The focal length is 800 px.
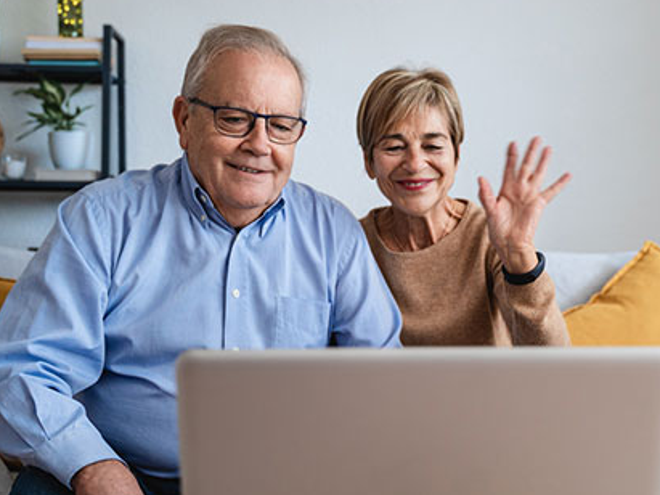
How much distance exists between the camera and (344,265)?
1497 mm

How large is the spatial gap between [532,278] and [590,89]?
4.79 ft

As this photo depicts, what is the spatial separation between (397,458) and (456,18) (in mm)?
2339

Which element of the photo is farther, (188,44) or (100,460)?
(188,44)

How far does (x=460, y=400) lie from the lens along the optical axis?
0.53m

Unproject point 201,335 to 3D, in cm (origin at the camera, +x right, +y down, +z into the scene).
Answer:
(-22, 15, 136)

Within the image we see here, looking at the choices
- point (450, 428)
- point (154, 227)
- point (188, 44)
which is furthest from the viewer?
point (188, 44)

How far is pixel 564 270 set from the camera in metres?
2.11

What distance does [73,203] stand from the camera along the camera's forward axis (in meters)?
1.39

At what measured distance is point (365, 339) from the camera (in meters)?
1.47

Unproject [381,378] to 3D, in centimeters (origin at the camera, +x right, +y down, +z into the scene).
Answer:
(3, 9, 53)

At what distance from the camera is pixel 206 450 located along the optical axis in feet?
1.79

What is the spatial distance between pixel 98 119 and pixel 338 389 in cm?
235

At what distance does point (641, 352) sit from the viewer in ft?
1.75

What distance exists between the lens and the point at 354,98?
2.65 meters

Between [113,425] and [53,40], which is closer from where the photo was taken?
[113,425]

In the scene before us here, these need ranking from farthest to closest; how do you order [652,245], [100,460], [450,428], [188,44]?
[188,44] > [652,245] > [100,460] > [450,428]

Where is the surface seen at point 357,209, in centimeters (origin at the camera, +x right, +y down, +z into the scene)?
(9, -13, 267)

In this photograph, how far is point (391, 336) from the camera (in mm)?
1510

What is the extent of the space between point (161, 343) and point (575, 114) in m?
1.84

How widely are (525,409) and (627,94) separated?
7.92ft

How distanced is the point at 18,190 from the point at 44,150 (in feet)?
0.60

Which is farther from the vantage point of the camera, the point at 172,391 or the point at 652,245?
the point at 652,245
